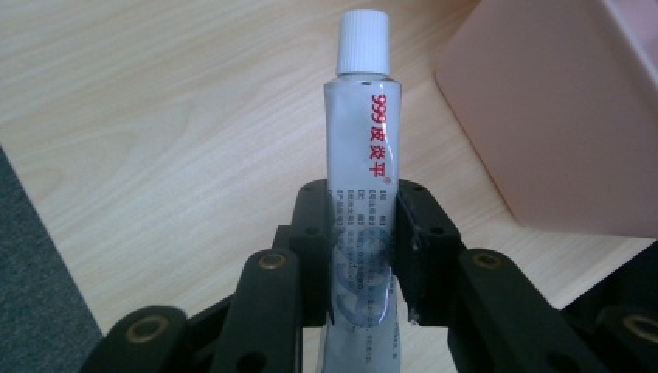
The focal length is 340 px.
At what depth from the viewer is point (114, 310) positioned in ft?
0.67

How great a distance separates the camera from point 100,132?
213 mm

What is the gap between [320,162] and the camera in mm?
230

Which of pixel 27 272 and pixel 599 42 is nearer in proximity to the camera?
pixel 599 42

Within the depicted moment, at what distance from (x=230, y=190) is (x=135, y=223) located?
61 mm

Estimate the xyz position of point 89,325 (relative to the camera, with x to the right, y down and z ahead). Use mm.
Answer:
(-590, 341, 821)

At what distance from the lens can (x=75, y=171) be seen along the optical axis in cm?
20.9

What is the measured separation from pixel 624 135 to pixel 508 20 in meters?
0.07

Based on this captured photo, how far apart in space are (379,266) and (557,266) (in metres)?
0.22

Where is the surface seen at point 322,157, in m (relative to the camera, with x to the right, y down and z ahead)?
(-0.005, -0.020, 0.230)

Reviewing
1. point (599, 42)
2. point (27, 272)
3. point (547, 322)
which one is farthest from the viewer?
point (27, 272)

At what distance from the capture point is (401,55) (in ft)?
0.80

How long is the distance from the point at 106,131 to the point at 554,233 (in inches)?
12.54

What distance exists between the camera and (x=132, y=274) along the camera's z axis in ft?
0.68

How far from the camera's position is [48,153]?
0.21 metres

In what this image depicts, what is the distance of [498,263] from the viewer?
0.07m

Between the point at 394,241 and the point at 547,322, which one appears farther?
the point at 394,241

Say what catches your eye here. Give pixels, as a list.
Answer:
- silver ointment tube (362,170)
